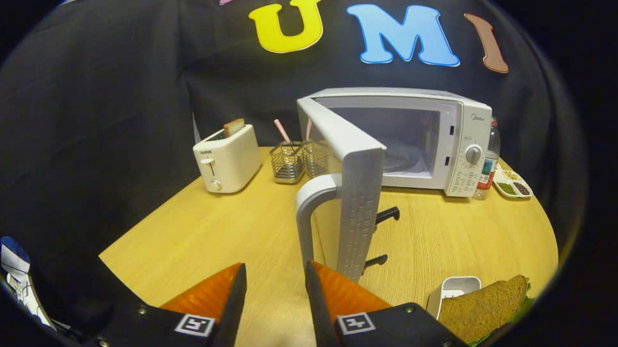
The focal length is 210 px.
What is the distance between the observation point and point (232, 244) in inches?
14.27

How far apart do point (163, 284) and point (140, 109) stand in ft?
2.633

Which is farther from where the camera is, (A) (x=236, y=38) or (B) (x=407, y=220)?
(A) (x=236, y=38)

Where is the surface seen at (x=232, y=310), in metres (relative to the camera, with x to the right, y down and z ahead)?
(-0.035, 0.078, 0.077)

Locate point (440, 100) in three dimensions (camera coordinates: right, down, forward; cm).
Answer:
(25.1, -15.7, 31.5)

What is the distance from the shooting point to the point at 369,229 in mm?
144

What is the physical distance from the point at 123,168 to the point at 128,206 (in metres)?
0.192

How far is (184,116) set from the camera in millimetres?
854

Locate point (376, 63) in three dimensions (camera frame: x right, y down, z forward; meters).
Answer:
(0.244, -0.424, 0.598)

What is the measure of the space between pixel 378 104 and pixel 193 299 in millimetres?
393

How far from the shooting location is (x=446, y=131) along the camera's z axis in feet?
1.120

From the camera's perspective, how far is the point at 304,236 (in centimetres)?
16.4

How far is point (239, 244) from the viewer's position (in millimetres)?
359

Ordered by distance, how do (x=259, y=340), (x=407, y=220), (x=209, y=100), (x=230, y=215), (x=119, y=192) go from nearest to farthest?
(x=259, y=340) < (x=407, y=220) < (x=230, y=215) < (x=119, y=192) < (x=209, y=100)

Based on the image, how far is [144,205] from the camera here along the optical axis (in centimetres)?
70.9

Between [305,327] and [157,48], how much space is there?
1.201 m

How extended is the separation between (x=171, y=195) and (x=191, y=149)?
278mm

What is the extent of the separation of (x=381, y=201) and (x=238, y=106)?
2.402 feet

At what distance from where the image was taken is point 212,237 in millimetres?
383

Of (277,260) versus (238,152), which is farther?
(238,152)

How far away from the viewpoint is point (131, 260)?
308 millimetres

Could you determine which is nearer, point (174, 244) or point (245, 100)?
point (174, 244)

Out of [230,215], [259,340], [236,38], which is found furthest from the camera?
[236,38]
